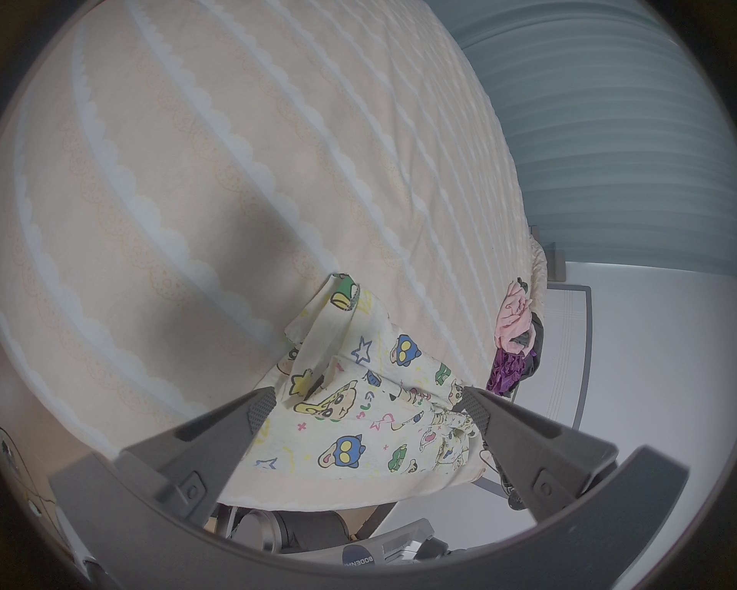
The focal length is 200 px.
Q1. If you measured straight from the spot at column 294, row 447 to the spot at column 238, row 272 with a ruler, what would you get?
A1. Somewhere around 14.3 cm.

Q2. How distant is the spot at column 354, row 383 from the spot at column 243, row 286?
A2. It's about 10.6 cm.

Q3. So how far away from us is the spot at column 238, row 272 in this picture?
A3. The camera is 12.0 cm from the spot at column 238, row 272.

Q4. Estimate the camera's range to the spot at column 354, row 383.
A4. It's about 14.3 cm away.

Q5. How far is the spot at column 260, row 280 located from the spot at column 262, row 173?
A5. Best guess: 8.1 cm.

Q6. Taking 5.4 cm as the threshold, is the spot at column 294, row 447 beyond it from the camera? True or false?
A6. true

